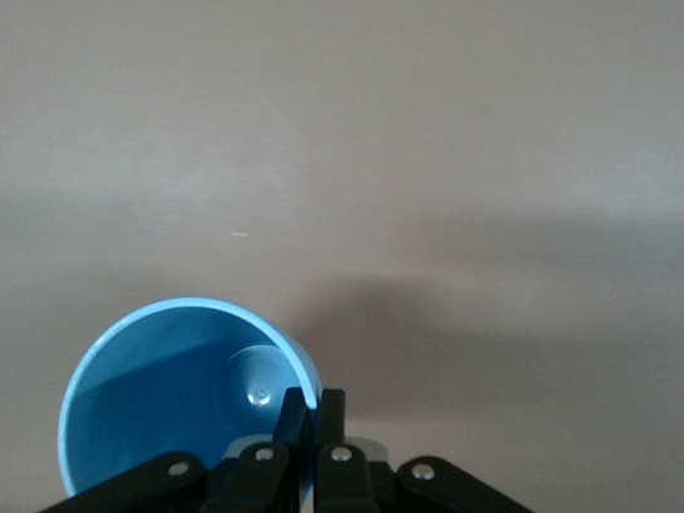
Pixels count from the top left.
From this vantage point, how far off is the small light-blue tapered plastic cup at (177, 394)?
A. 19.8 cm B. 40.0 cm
A
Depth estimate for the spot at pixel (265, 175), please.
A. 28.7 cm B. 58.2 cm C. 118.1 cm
A
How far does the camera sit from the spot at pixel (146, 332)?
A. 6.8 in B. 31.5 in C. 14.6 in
A
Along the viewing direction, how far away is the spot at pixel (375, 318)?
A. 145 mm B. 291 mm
B
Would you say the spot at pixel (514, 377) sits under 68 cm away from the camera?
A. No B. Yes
B
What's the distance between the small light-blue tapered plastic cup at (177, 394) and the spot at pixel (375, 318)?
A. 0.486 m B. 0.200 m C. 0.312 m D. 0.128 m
D
